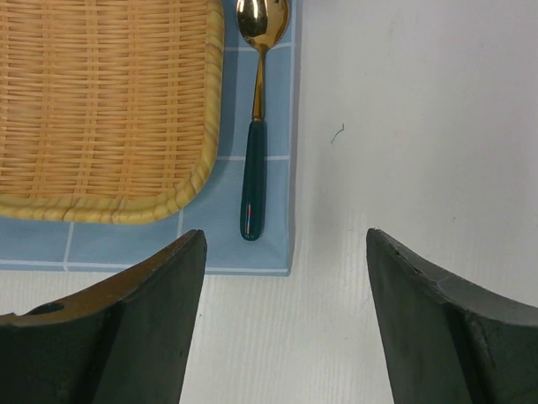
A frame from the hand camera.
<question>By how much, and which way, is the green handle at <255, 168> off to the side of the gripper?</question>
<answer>Left by 0.022 meters</answer>
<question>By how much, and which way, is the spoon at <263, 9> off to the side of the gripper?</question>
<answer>Left by 0.016 meters</answer>
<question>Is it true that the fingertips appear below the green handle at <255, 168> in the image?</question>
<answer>Yes</answer>
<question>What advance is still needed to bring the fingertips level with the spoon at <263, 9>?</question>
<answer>0.182 meters</answer>
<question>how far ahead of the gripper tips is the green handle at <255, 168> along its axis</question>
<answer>0.104 meters</answer>
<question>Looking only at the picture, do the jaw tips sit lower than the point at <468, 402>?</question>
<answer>No</answer>
